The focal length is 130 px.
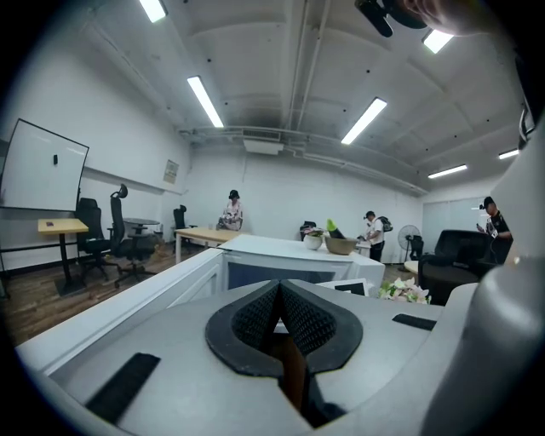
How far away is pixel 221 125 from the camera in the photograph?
217.2 centimetres

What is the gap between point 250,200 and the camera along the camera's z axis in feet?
11.12

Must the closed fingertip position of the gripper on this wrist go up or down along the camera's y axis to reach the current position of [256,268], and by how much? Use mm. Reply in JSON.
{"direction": "down", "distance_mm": 79}

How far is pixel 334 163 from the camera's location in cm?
301.9

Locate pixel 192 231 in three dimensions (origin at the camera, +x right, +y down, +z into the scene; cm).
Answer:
(-127.9, 21.4, 179.5)

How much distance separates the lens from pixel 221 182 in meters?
3.40

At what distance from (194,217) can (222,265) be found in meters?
3.80

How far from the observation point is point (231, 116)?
2.60 m

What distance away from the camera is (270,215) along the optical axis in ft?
11.11

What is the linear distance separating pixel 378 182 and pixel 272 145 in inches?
136.78

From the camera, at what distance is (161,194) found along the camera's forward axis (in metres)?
2.60

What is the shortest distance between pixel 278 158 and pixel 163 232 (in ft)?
11.76

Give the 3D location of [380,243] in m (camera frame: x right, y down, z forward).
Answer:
(2.456, 0.623, 2.498)

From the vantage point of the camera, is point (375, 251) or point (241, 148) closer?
point (375, 251)

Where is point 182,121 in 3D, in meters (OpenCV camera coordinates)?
(-2.233, -2.323, 2.272)

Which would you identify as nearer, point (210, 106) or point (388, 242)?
point (210, 106)

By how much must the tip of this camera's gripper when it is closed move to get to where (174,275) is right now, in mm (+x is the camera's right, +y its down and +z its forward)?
(-141, 24, 27)

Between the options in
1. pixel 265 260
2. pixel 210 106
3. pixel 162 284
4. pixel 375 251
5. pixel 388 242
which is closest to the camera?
pixel 162 284

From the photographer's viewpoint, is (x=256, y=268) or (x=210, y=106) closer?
(x=256, y=268)

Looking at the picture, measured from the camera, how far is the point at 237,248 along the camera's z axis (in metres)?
0.32

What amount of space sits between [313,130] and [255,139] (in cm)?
158.8

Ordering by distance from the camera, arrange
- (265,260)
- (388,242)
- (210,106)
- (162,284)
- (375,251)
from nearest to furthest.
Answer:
1. (162,284)
2. (265,260)
3. (210,106)
4. (375,251)
5. (388,242)

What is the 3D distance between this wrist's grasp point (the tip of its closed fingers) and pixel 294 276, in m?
0.24

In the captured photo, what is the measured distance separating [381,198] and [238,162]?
4.50 m

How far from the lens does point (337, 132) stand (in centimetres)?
288.8

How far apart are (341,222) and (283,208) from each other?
5.545ft

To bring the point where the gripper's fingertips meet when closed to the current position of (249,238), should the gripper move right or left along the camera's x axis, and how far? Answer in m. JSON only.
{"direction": "left", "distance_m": 0.114}
